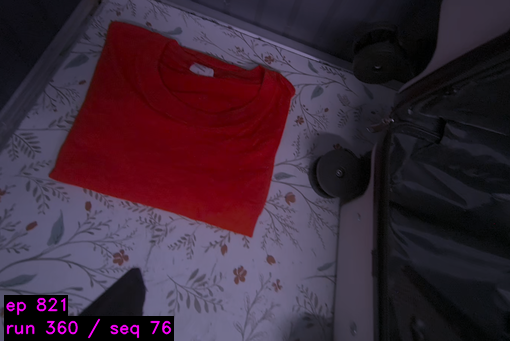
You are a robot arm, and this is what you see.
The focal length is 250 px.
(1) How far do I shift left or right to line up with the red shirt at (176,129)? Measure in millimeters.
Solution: 111 left
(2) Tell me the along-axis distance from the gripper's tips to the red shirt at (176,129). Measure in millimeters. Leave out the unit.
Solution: 226
